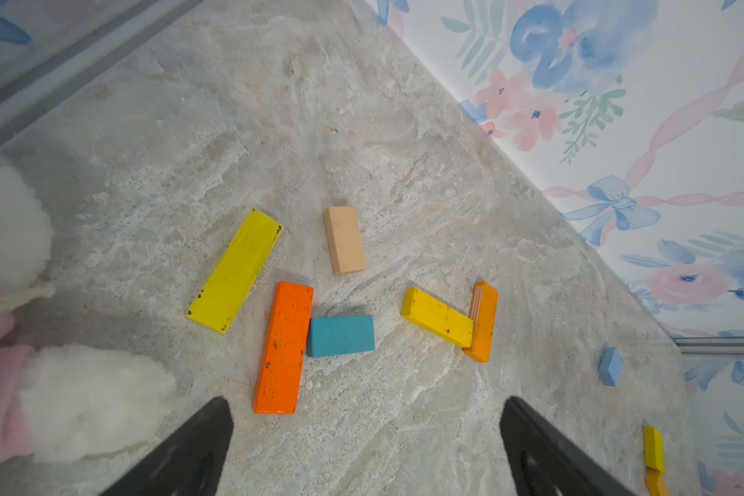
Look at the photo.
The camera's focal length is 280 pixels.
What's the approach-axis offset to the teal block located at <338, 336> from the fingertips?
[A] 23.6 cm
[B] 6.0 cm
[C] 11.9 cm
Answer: C
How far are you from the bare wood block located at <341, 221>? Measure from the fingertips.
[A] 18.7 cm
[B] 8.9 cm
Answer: A
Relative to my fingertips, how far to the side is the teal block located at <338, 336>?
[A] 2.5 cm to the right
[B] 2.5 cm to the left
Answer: B
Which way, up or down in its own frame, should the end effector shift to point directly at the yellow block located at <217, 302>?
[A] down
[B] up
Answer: A
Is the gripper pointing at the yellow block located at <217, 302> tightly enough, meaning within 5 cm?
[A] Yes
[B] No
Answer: B
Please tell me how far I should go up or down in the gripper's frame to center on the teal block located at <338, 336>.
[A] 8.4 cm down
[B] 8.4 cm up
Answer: A
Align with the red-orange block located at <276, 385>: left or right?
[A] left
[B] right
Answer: A
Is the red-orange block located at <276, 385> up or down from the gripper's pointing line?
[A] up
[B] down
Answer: B
